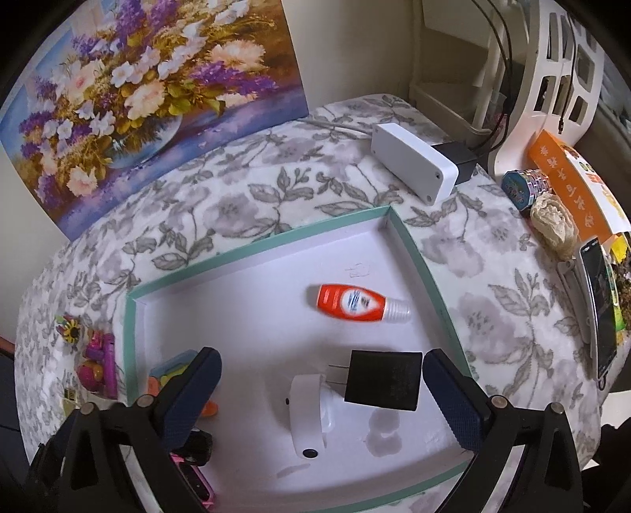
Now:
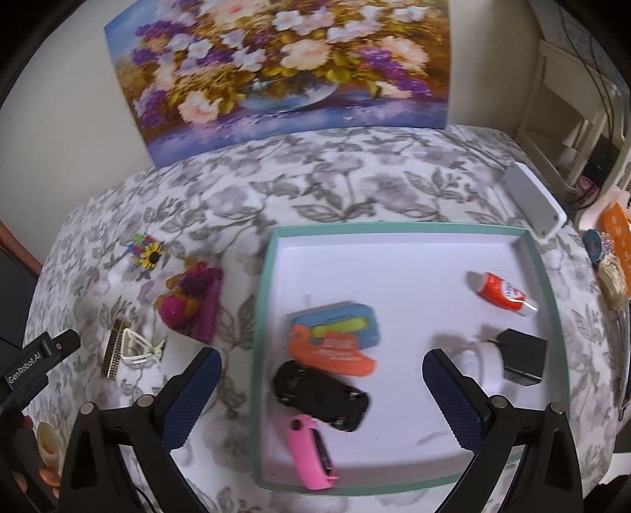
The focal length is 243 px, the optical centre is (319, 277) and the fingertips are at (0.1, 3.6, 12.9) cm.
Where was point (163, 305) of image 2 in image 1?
[80, 374]
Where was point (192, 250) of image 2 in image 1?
[95, 320]
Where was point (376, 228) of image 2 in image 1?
[208, 265]
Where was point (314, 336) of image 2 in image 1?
[161, 386]
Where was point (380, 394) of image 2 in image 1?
[224, 433]
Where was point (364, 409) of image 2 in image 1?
[207, 447]
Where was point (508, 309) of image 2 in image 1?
[362, 322]
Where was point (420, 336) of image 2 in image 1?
[255, 372]
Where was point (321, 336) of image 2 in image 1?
[164, 386]
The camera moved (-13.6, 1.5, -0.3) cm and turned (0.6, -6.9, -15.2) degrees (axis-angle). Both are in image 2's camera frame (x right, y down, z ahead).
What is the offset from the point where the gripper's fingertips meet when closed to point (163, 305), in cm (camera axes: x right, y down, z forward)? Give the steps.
Same point in image 1: (80, 374)
Lens distortion: too large to triangulate
Depth: about 20.0 cm
Right of the camera: about -15.2 cm
Down from the camera: about 2.6 cm
From the fingertips = (right, down, depth) - fingertips = (-15.2, 2.6, 20.0) - (0.1, 3.6, 12.9) = (-15.3, -1.0, 7.1) cm
Between the fingers? no
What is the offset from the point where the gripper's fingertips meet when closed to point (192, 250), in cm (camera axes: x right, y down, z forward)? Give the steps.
Same point in image 1: (95, 320)
Lens distortion: too large to triangulate
Depth: about 26.9 cm
Right of the camera: about -15.6 cm
Down from the camera: about -3.4 cm
From the fingertips = (right, down, depth) - fingertips = (-15.6, -3.4, 26.9) - (0.1, 3.6, 12.9) = (-15.7, -7.0, 14.0) cm
Between the fingers? no
